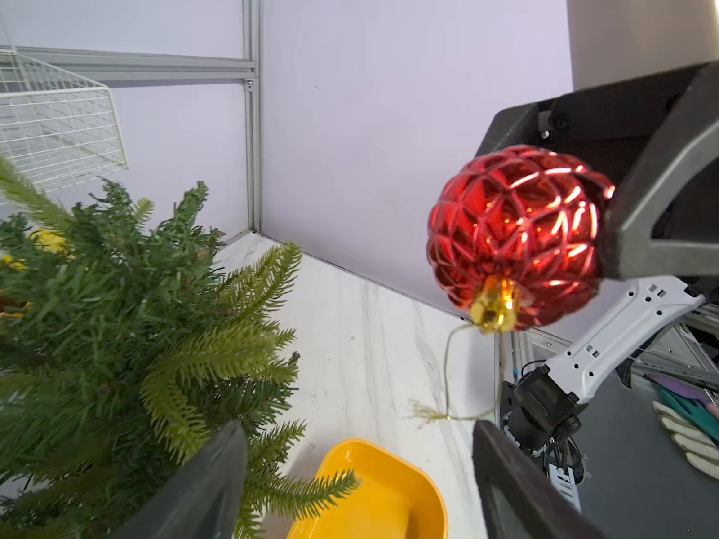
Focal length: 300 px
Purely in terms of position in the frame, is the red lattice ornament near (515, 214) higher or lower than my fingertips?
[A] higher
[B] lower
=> A
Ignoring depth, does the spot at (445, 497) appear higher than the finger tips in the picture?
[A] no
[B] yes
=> A
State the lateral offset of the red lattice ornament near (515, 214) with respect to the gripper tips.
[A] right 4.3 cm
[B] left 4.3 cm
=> A
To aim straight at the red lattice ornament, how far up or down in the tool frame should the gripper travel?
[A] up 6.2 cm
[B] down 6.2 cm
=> A
